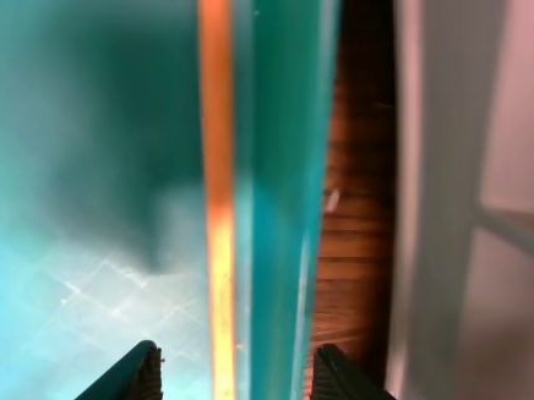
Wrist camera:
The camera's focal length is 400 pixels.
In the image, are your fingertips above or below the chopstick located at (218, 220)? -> below
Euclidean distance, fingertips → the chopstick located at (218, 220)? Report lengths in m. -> 0.038
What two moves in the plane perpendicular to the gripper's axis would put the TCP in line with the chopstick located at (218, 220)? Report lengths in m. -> left by 0.005, up by 0.025
